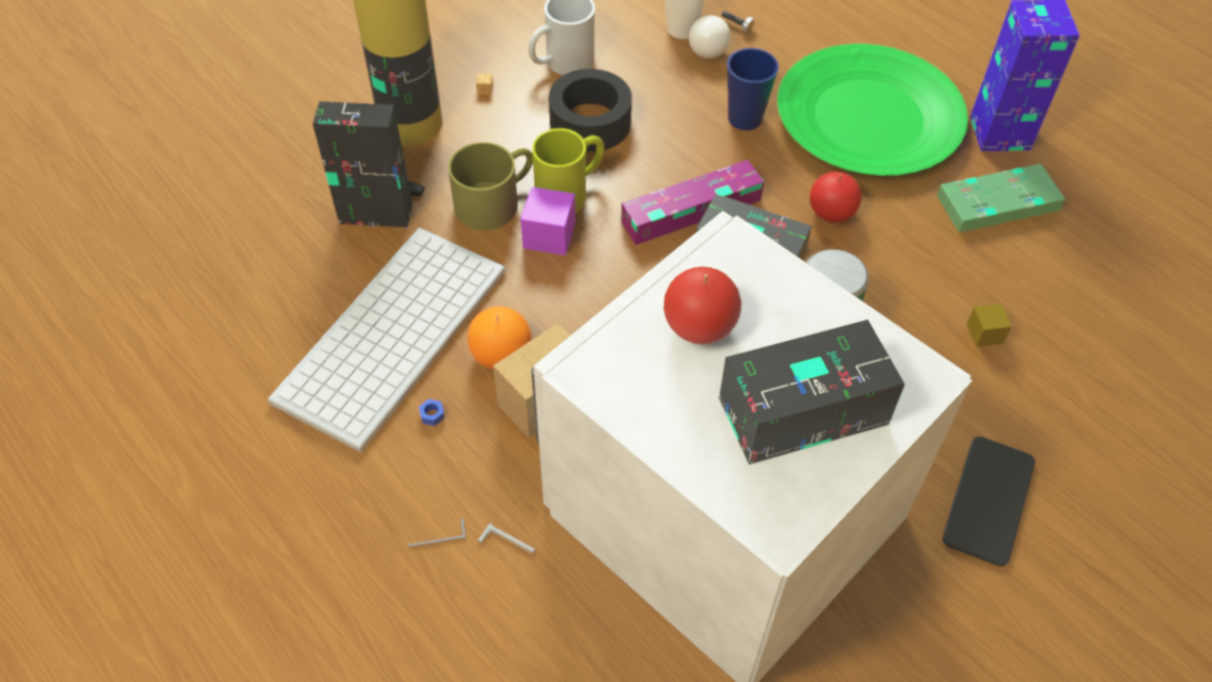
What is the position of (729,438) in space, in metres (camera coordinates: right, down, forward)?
(0.107, 0.084, 1.007)

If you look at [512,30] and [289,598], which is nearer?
[289,598]

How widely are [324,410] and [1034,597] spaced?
2.609 ft

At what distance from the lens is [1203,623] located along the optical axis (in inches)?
47.02

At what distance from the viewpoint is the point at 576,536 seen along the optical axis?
1.240m

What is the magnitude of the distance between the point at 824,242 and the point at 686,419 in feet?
1.811

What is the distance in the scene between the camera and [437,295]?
4.636 ft

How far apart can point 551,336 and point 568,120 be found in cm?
38.2

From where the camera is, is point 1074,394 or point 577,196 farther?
point 577,196

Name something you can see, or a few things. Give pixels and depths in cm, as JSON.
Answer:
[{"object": "plate", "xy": [872, 109], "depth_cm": 162.9}]

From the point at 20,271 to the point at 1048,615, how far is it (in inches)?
49.99

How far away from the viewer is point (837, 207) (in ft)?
4.814

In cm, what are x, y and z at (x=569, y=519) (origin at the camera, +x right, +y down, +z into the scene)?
(-3.8, 18.8, 122.2)

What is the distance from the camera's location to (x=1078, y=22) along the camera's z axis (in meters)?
1.750

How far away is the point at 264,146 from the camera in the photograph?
158.1 cm

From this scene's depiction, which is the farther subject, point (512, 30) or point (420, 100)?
point (512, 30)

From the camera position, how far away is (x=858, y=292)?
4.283 feet

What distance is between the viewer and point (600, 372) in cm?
104.5
